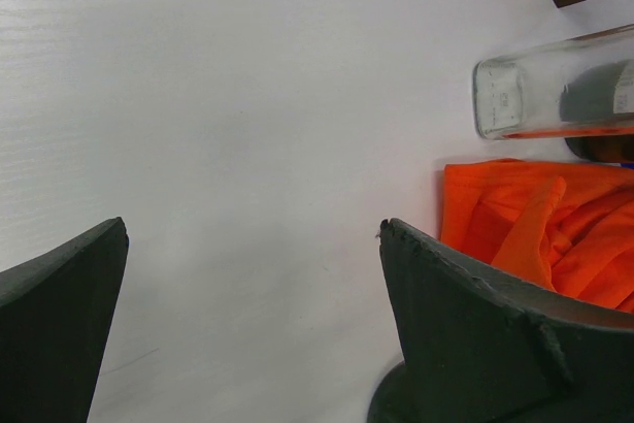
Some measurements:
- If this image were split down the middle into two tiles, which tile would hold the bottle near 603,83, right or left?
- right
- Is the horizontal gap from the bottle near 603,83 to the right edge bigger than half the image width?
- no
